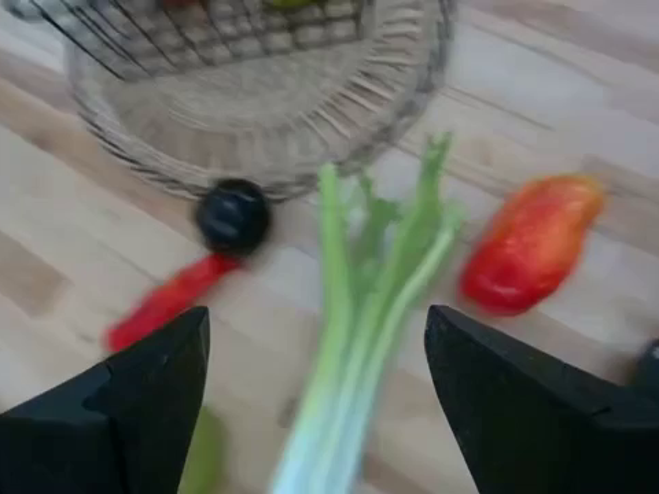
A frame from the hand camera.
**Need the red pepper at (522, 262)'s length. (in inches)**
4.3 in

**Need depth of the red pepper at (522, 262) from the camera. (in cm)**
29.3 cm

